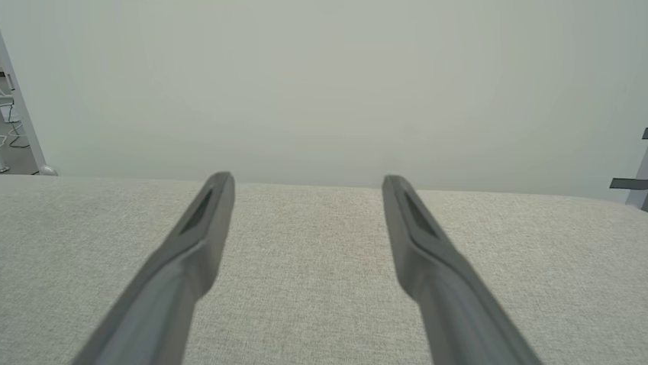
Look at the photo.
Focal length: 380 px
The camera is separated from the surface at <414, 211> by 9.9 cm.
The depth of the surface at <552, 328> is 30.0 cm.
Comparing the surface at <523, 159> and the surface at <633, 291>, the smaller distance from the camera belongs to the surface at <633, 291>.
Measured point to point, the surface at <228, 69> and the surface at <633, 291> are 60.6 cm apart.
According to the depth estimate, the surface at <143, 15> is 61.2 cm from the camera.
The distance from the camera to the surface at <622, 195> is 68.3 cm.
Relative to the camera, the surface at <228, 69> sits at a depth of 64.5 cm.
